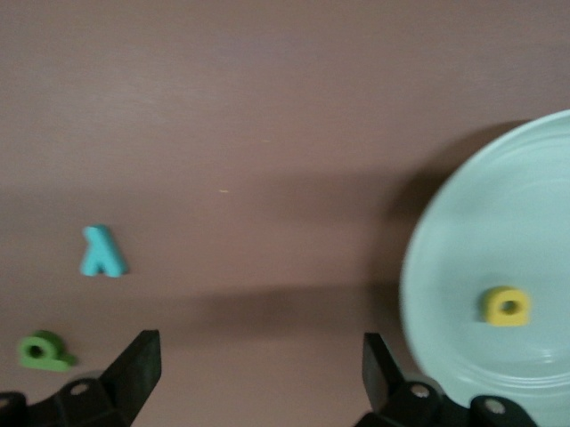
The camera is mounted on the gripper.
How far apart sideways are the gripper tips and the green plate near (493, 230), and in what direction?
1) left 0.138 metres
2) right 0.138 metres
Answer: 2
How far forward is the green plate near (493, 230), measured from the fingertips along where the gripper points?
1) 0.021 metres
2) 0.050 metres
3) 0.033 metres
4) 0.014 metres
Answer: 2
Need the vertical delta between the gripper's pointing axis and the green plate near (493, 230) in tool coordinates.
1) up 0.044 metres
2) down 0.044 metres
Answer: 1
